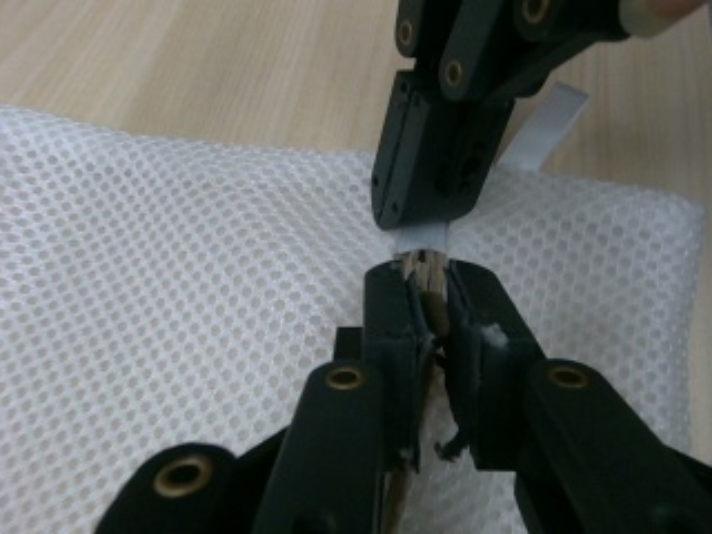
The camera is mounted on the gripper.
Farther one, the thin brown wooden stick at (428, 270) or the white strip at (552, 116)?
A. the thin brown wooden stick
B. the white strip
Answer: B. the white strip
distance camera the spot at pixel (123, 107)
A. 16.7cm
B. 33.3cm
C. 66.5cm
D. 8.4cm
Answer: A. 16.7cm
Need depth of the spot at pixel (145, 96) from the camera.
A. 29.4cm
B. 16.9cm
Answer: B. 16.9cm
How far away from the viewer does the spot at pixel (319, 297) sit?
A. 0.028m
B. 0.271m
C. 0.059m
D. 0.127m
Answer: D. 0.127m
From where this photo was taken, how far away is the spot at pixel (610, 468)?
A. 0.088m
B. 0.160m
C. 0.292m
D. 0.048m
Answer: D. 0.048m
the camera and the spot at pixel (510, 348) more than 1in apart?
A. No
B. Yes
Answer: B. Yes
